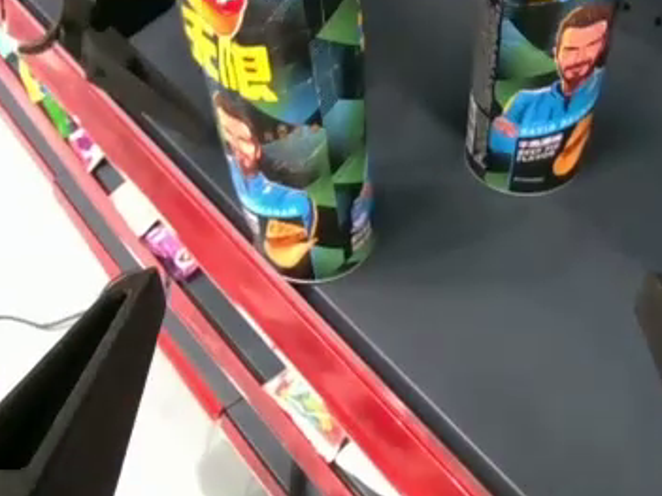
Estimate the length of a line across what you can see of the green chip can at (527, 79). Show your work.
Actual size ≈ 5.8 cm
Edge pixels: (473, 75), (601, 85)
Apparent size = √((601 − 473)² + (85 − 75)²) = 128 px
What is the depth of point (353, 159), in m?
0.254
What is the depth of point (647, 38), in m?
0.404
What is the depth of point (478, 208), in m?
0.340
